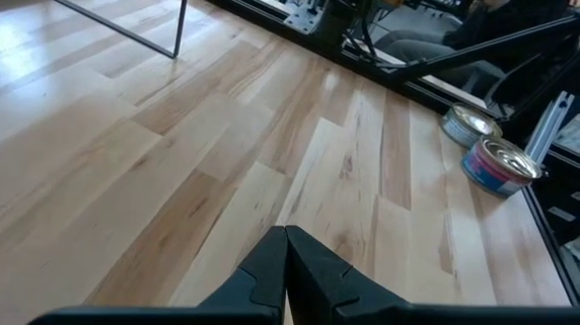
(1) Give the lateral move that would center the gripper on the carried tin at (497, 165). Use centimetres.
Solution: I'd say 30.2 centimetres right.
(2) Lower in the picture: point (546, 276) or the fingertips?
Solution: In the picture, point (546, 276) appears lower than the fingertips.
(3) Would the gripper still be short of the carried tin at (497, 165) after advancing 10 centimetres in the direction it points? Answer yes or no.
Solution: yes
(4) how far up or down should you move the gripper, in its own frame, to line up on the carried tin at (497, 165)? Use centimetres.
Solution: Shift 6.6 centimetres down.
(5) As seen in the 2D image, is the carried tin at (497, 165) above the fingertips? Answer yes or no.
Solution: Yes.
